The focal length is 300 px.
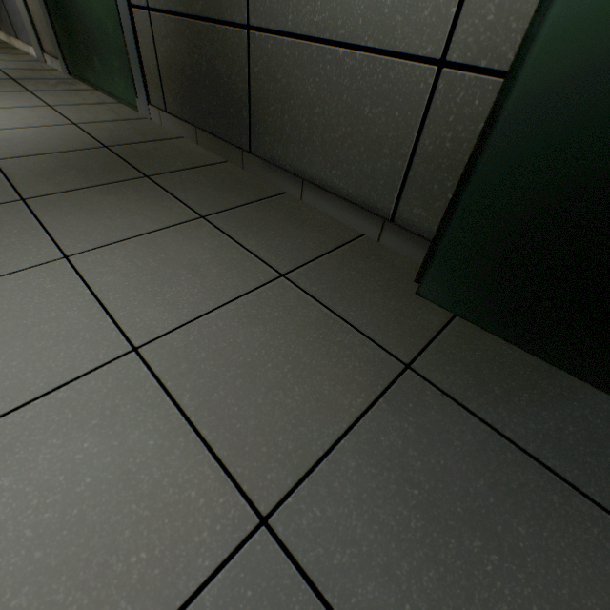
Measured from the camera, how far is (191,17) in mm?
1530

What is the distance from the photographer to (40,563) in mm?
465

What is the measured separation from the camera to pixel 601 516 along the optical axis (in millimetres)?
603

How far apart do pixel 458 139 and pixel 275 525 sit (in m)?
1.12

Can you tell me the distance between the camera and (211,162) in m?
1.75

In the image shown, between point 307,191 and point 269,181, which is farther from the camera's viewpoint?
point 269,181

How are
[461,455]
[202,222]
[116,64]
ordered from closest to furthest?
[461,455], [202,222], [116,64]

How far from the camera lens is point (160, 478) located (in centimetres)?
56

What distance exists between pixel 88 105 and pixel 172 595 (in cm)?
309

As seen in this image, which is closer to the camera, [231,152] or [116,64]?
[231,152]

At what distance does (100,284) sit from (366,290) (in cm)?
84

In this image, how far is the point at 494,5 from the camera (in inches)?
30.2

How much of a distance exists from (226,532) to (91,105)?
10.0 feet

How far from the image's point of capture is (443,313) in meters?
1.00

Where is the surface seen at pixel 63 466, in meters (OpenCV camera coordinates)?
(-0.45, 0.30, 0.56)

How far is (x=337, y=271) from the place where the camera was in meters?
1.11

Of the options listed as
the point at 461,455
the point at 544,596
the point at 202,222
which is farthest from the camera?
the point at 202,222

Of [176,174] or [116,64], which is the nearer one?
[176,174]

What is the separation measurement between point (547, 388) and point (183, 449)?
92 centimetres

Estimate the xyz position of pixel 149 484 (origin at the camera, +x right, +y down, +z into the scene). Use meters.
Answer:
(-0.28, 0.33, 0.56)

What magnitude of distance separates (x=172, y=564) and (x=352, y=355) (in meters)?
0.56

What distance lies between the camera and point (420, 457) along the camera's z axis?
0.65 meters

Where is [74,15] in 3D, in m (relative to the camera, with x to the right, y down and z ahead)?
(-1.81, -2.27, 2.39)
